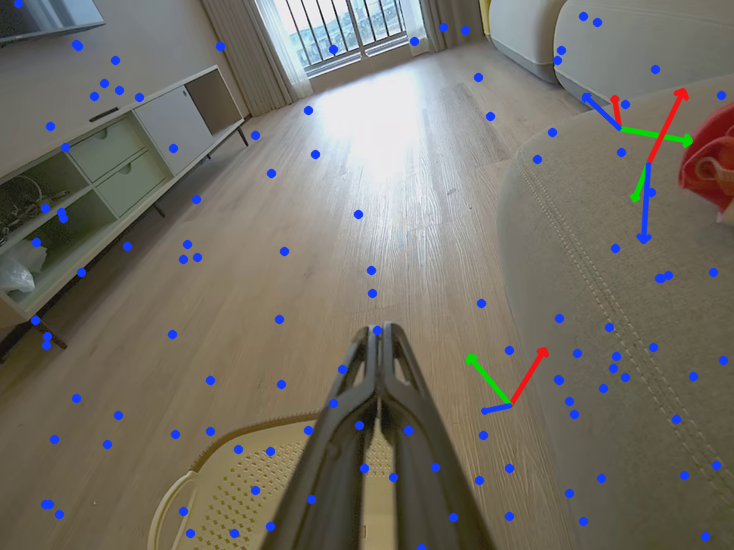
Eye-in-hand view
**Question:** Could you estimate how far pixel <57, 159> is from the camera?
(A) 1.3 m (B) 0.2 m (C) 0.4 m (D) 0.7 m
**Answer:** (A)

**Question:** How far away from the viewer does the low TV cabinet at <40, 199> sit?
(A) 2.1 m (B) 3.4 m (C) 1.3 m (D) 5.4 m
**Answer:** (C)

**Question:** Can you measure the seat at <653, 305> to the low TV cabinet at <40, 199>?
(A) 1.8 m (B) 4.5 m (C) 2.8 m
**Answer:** (A)

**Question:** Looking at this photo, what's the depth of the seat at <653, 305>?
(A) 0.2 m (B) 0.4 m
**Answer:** (A)

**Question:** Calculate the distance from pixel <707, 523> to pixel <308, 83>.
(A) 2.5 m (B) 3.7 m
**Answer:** (B)

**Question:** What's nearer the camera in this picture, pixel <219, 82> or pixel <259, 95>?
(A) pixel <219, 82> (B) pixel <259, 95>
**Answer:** (A)

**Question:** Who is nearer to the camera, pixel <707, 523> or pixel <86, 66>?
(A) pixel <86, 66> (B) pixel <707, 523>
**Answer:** (B)

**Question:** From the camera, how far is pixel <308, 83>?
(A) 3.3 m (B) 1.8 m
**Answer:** (A)

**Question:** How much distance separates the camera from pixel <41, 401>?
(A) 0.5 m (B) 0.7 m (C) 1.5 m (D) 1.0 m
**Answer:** (D)

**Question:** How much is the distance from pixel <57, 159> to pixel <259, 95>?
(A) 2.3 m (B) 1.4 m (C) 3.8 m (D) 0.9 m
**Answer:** (A)

